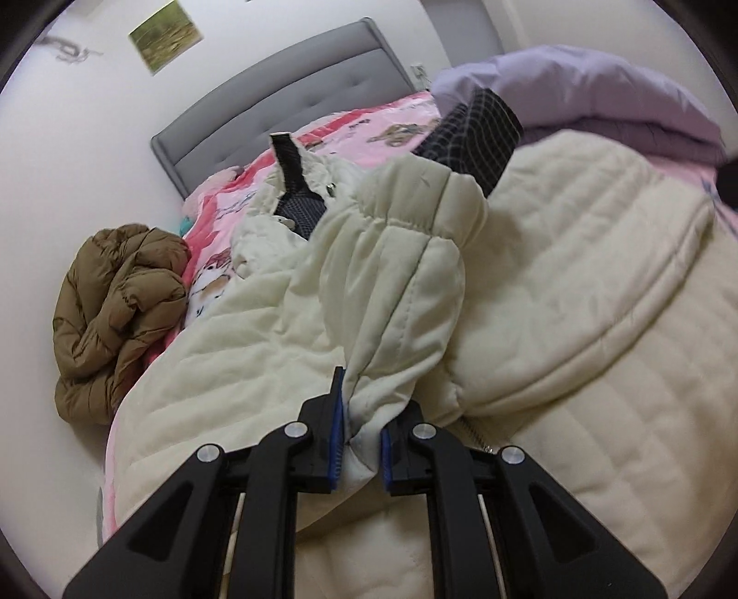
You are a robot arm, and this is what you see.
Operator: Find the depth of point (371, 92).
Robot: 1.321 metres
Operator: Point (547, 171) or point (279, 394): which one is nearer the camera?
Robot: point (279, 394)
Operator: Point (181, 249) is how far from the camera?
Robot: 0.600 metres
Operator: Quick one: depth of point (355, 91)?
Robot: 1.308 metres
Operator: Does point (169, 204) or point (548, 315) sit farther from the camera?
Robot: point (169, 204)
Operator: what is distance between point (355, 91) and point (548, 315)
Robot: 1.754 metres
